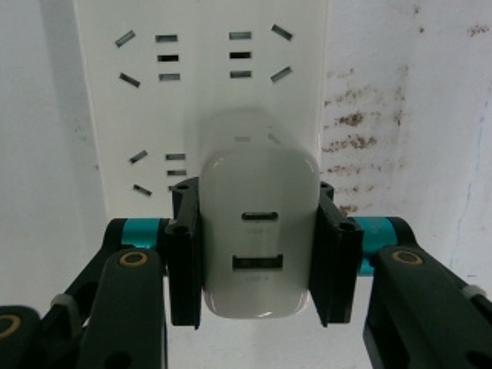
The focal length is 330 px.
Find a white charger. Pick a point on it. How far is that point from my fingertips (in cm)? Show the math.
Where the fingertips would meet: pixel (241, 209), depth: about 11.2 cm
White charger: pixel (259, 179), depth: about 8.1 cm
Ahead = object depth - fingertip depth = 8.1 - 11.2 = -3.1 cm
Right of the fingertips: about 0.2 cm
Down from the fingertips: about -1.0 cm
Total distance = sqrt(ahead^2 + right^2 + down^2) = sqrt((-3.1)^2 + 0.2^2 + (-1.0)^2) = 3.3 cm
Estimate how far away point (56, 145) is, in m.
0.16
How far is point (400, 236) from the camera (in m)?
0.08
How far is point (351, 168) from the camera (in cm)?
15.8
